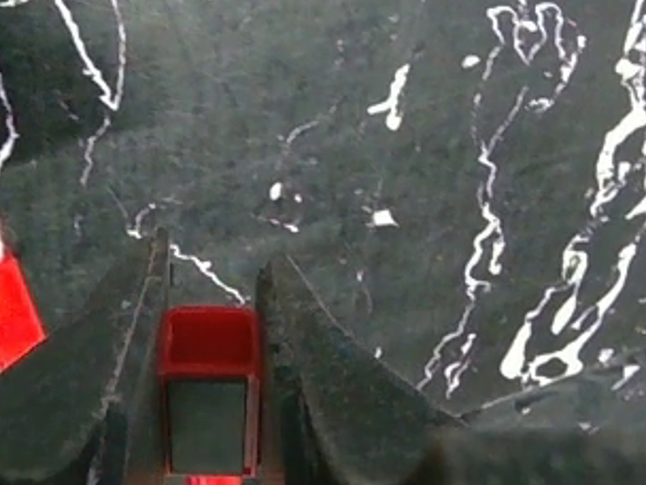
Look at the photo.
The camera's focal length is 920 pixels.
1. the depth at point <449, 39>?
8 inches from the camera.
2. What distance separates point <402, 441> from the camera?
The depth is 3 inches.
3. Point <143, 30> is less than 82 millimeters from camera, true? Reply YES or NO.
NO
